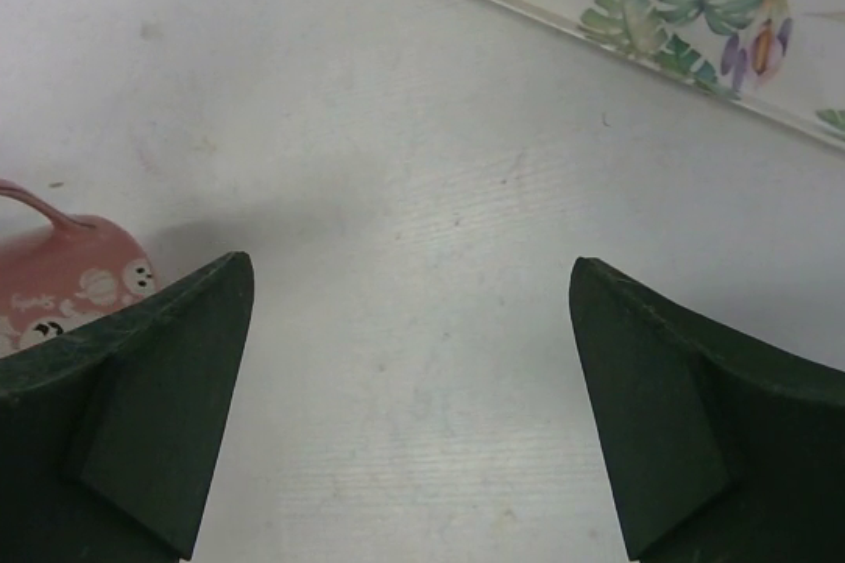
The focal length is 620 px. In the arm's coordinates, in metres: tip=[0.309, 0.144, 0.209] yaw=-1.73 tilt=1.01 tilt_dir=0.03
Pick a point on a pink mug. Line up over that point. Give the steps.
Pink mug: at (21, 287)
Where the gripper would land: (516, 267)
Offset right in the image ≈ -0.224 m
Offset up in the image ≈ -0.012 m
Image right, in the arm's axes = (cos(yaw), sin(yaw)) = (cos(-1.73), sin(-1.73)) = (-0.159, -0.987)
Image up, in the arm's axes = (-sin(yaw), cos(yaw)) = (0.987, -0.159)
Move = offset right × image right + offset up × image up = -0.224 × (-0.159, -0.987) + (-0.012) × (0.987, -0.159) = (0.024, 0.223) m
Target = tip + move = (0.309, 0.144) + (0.024, 0.223) = (0.333, 0.367) m
Length of the move = √(0.024² + 0.223²) = 0.224 m
Already lined up (within 0.02 m)? 0.224 ≥ 0.02, so no
